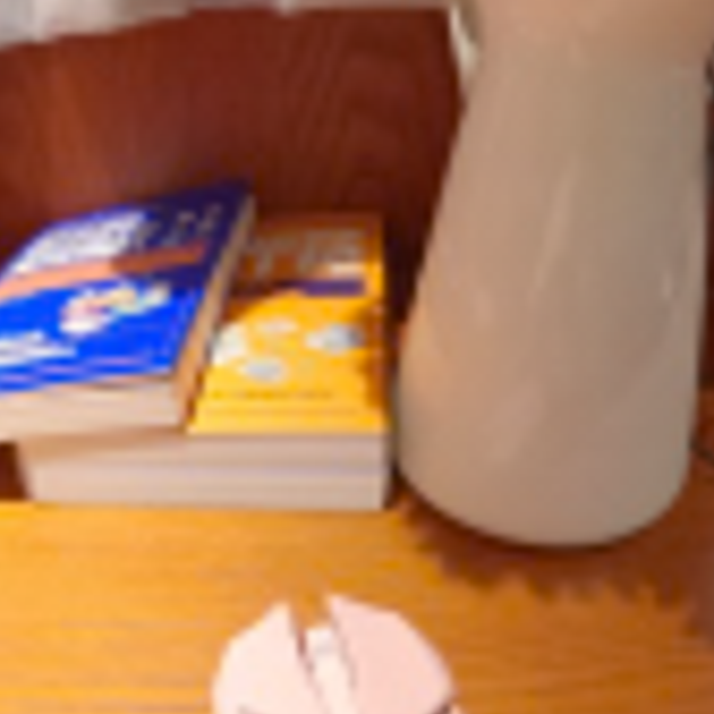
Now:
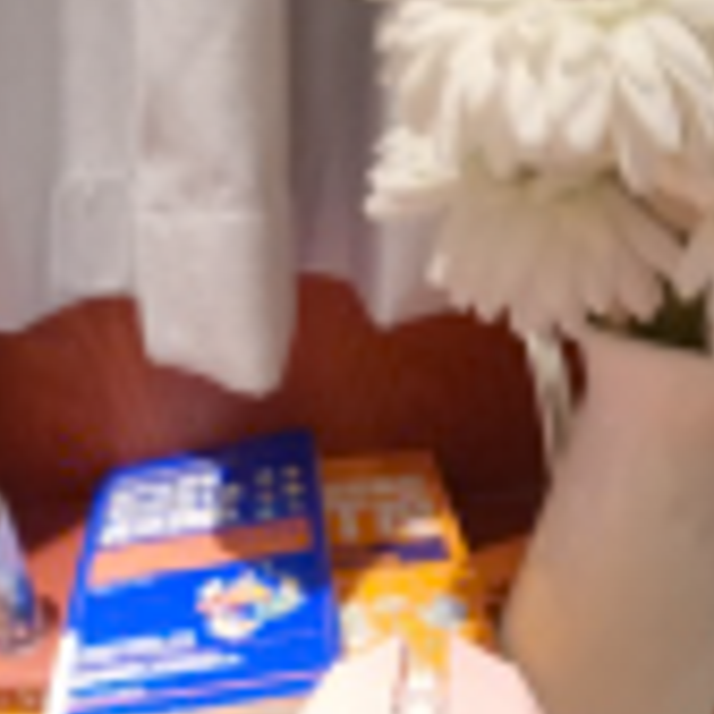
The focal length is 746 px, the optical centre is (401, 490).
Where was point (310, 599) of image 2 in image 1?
[173, 300]
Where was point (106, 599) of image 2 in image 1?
out of view
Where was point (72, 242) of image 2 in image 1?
out of view
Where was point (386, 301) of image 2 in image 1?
out of view
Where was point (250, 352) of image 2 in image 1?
out of view
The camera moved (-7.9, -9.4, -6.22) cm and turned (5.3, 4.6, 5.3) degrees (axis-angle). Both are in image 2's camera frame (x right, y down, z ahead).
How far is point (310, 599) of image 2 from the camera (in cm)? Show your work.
Match in image 1: (173, 300)
Lens distortion: too large to triangulate
Depth by eye ≈ 35.4 cm
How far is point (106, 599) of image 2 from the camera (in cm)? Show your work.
Match in image 1: out of view, so can't triangulate
Depth by eye ≈ 36.6 cm
